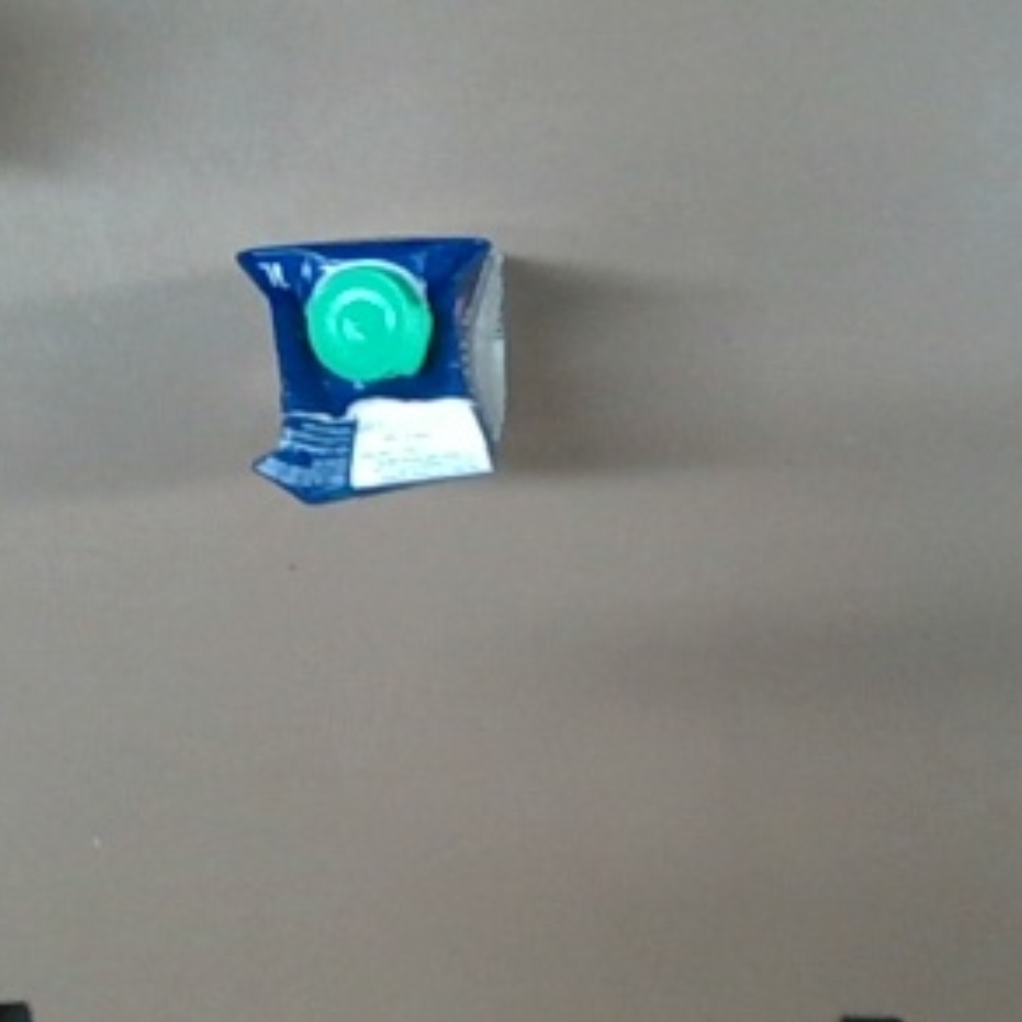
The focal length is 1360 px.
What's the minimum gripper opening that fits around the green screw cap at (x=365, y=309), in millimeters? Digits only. 34
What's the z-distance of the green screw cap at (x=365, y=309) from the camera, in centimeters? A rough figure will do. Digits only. 36
